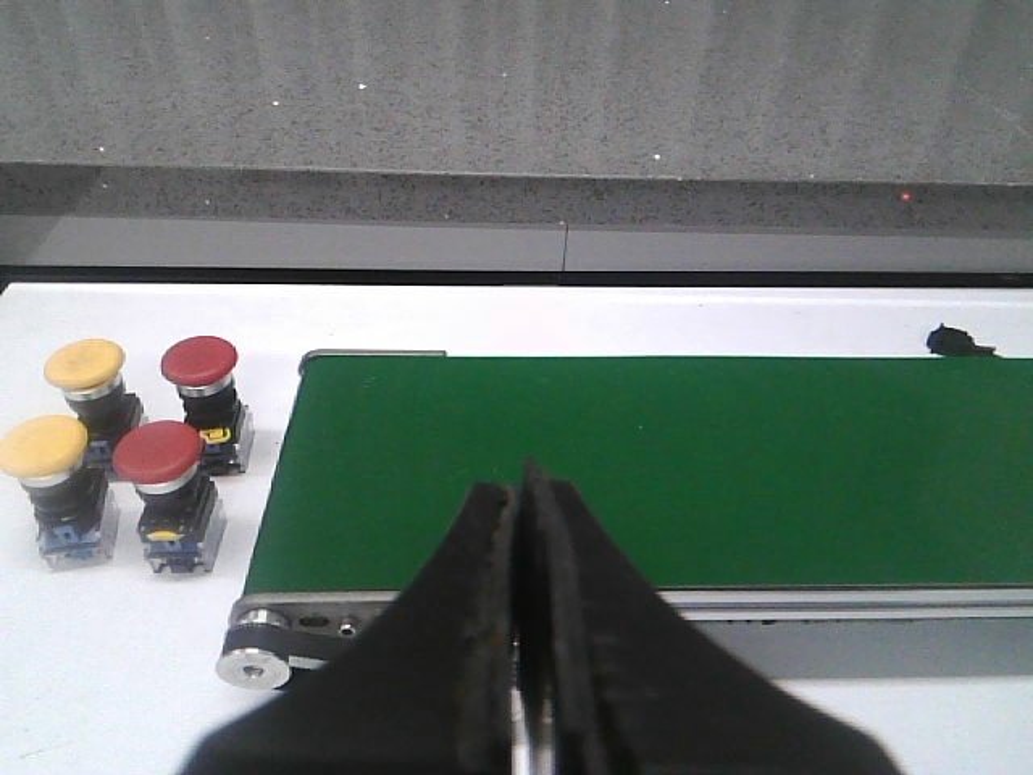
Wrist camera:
the red button @ column 196, row 362, width
Answer: 3.7 cm.
